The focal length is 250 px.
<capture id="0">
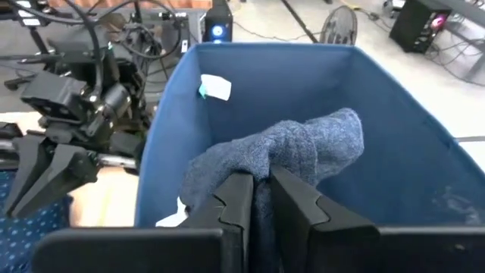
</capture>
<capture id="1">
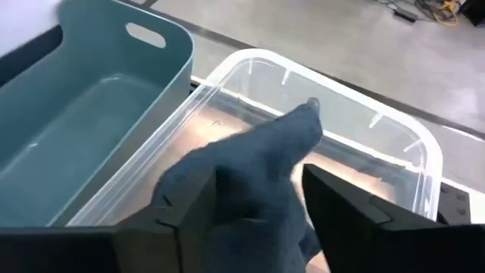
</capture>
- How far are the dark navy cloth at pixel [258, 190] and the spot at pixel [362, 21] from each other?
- approx. 2.401 m
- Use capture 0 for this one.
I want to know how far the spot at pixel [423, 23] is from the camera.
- approx. 2.670 m
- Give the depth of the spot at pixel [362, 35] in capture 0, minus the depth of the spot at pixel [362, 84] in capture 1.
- 1.389 m
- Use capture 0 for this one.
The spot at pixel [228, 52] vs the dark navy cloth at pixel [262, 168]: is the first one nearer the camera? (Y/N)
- N
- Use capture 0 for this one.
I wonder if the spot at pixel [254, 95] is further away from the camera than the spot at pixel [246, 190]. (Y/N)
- Y
